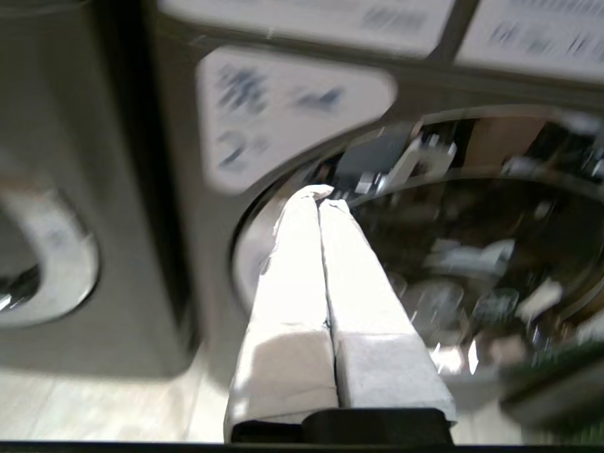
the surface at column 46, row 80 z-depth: 35.9 centimeters.
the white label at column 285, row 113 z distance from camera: 36.5 centimeters.
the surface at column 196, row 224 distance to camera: 48.0 centimeters.
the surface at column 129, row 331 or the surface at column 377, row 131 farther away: The surface at column 129, row 331.
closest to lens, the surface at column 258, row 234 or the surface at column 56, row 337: The surface at column 258, row 234.
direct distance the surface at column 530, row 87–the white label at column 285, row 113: 20.1 centimeters.
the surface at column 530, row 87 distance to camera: 35.0 centimeters.
